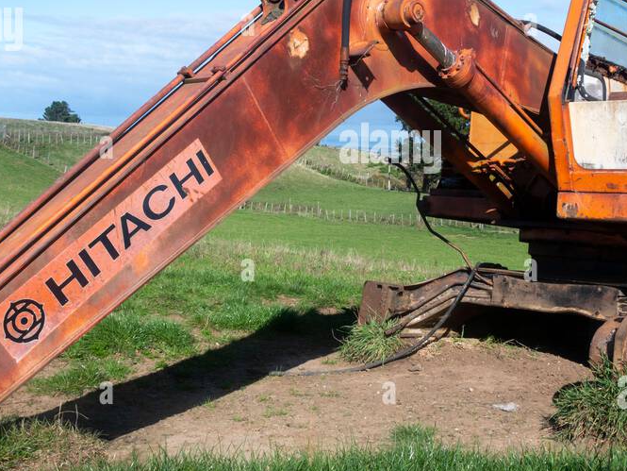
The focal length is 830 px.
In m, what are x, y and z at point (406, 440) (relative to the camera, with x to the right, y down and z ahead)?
(0.52, 1.14, 4.68)

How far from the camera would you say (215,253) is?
43.0 feet

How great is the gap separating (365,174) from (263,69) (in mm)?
51642

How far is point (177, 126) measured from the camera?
4273 millimetres

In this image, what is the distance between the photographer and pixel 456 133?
22.1 feet

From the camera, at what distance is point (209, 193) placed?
441 cm

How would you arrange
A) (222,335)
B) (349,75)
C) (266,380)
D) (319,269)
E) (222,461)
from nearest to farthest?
(222,461)
(349,75)
(266,380)
(222,335)
(319,269)

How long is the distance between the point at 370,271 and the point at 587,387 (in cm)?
853

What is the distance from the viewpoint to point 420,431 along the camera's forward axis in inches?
192

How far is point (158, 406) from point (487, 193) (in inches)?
128

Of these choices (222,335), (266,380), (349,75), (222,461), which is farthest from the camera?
(222,335)

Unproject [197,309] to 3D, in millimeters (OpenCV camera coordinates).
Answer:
(-1131, 719, 8416)

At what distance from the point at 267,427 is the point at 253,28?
2.40 metres

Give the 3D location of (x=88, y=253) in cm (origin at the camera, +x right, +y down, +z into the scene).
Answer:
(-106, 8, 407)

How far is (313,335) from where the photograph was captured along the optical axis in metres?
8.10

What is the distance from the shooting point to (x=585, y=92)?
19.4ft

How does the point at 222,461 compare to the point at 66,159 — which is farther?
the point at 66,159

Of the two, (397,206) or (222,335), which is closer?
(222,335)

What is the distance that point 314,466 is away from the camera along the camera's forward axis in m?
3.84

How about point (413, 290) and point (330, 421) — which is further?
point (413, 290)

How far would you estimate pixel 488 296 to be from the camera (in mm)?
6825

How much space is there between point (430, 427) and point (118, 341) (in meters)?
2.89

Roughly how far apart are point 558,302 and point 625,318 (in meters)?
0.76
